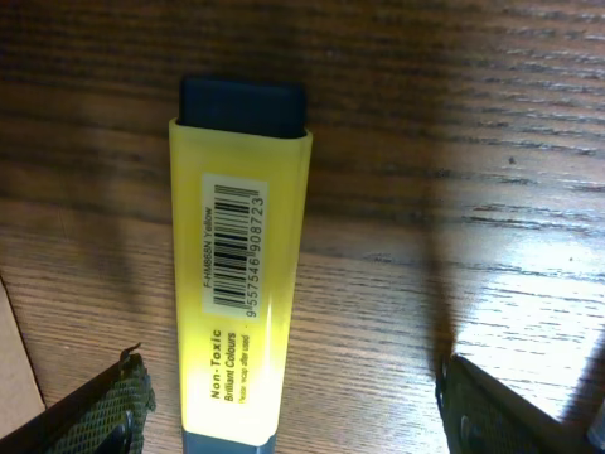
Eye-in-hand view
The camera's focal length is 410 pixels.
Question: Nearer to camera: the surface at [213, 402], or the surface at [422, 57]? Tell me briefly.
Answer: Going with the surface at [422, 57].

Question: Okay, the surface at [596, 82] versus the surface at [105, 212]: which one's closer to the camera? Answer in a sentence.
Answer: The surface at [596, 82] is closer to the camera.

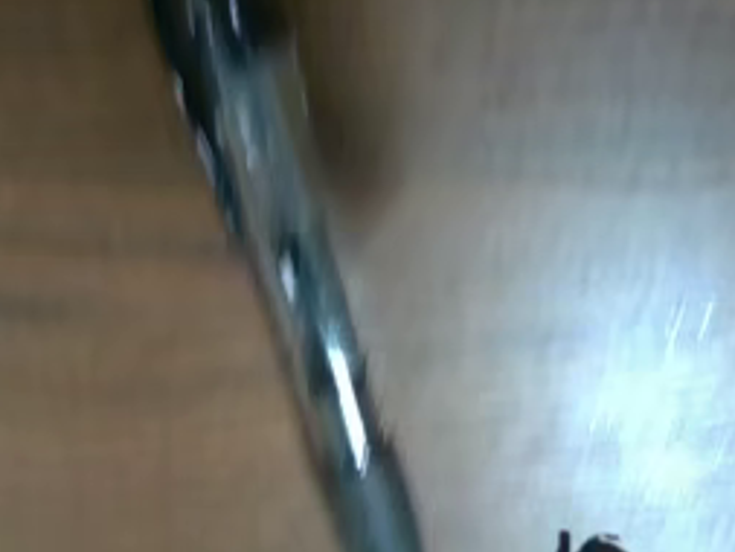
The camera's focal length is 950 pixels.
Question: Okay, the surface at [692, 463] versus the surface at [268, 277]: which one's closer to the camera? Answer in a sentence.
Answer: The surface at [268, 277] is closer to the camera.

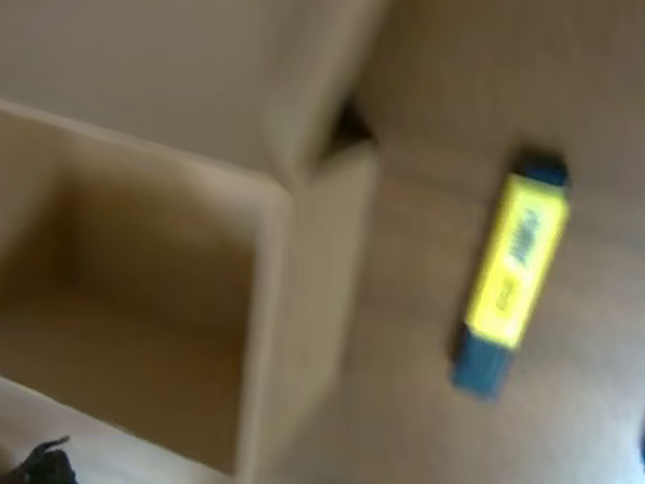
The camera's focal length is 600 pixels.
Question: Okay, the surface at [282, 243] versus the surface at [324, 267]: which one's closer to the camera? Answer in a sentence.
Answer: The surface at [282, 243] is closer to the camera.

